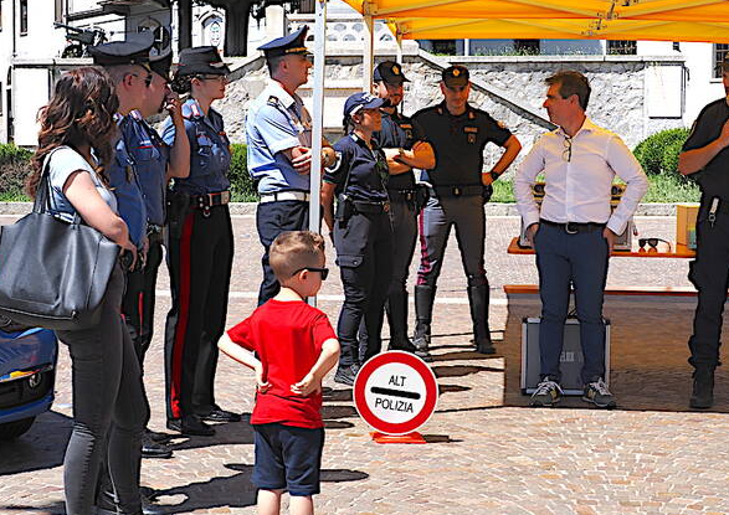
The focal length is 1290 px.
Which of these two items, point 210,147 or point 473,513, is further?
point 210,147

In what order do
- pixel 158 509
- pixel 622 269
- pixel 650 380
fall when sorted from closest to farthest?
1. pixel 158 509
2. pixel 650 380
3. pixel 622 269

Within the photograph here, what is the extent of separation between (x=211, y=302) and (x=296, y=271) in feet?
8.18

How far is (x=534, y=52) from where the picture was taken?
37.6 metres

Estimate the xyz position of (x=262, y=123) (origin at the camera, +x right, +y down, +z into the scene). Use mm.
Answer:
(-572, -753, 7227)

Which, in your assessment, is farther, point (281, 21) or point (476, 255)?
point (281, 21)

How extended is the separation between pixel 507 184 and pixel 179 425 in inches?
828

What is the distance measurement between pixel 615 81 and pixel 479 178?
22276mm

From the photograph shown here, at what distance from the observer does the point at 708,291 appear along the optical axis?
7.83m

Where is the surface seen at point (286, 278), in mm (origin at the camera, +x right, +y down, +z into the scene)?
(-286, 77, 4712)

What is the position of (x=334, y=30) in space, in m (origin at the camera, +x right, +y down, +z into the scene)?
(-0.66, -5.02, 28.41)

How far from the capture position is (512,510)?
18.5 ft

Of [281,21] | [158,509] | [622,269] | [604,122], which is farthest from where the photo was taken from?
[281,21]

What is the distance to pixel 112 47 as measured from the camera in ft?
18.2

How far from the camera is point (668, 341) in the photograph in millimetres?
10530

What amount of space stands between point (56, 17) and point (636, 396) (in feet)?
179

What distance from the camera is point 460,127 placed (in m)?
9.66

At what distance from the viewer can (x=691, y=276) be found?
8.02 metres

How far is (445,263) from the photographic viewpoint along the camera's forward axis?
16480 millimetres

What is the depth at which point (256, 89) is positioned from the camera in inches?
1206

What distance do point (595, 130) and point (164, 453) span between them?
3.24m

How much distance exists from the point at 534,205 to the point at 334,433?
202 centimetres

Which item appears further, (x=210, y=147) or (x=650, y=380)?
(x=650, y=380)
